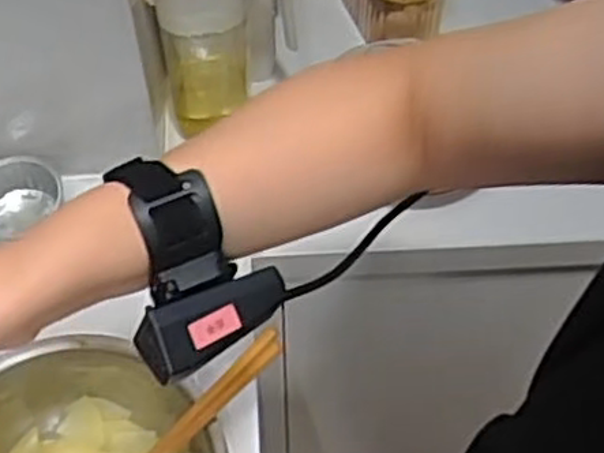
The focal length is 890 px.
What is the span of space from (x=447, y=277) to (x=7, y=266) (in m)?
0.47

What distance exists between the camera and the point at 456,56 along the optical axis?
15.67 inches

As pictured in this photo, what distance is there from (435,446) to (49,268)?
85.3cm

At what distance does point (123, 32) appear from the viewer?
25.10 inches

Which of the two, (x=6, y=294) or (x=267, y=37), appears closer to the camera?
(x=6, y=294)

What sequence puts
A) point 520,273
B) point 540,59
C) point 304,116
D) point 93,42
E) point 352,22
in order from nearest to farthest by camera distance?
point 540,59, point 304,116, point 93,42, point 520,273, point 352,22

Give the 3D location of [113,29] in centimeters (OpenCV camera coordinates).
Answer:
(-13.7, -14.3, 63.5)

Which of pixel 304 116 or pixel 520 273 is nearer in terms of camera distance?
pixel 304 116

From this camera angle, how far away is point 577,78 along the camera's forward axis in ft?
1.14

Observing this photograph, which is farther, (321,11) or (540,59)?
(321,11)

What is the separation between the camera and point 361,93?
40.4 cm

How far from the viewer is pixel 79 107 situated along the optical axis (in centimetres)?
69.4

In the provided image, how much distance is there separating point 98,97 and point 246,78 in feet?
0.55

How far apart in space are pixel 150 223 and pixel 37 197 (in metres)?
0.39

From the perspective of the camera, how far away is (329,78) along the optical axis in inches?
16.30

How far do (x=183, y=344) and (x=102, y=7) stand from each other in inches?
12.51

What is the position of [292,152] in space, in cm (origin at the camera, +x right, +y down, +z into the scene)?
(-0.4, -3.4, 40.5)

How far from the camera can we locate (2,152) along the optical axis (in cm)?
73.0

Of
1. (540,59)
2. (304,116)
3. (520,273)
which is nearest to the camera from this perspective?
(540,59)

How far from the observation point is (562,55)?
35.5 centimetres

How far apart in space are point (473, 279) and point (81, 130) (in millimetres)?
353

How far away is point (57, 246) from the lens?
375mm

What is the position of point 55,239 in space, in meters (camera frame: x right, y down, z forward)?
(-0.105, 0.006, 0.376)
